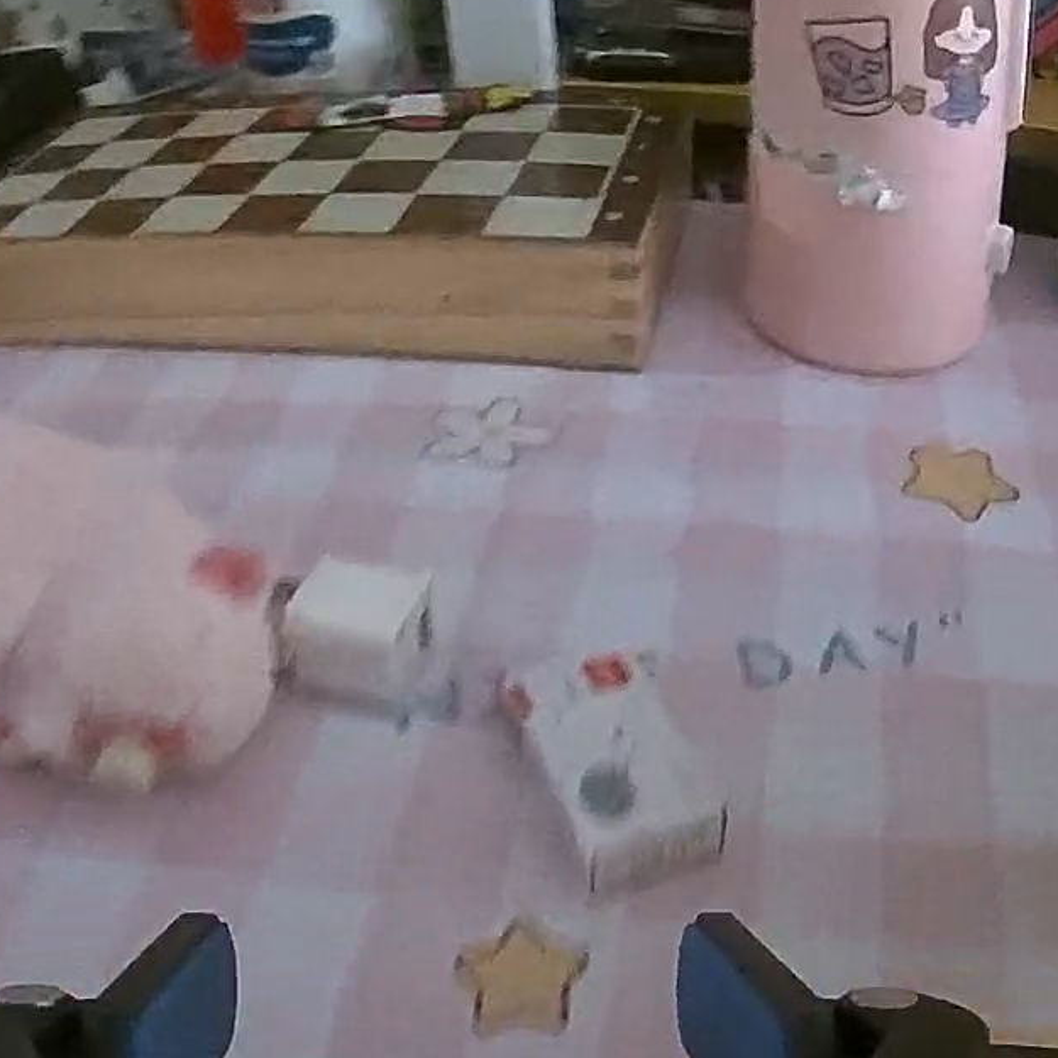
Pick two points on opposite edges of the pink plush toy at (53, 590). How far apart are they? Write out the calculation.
Real span ≈ 7.2 cm
Opposite edges: (26, 761), (78, 442)
Span in pixels = √((78 - 26)² + (761 - 442)²) = 323 px
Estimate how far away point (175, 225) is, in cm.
41.2
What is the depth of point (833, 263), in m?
0.364
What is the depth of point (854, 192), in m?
0.343
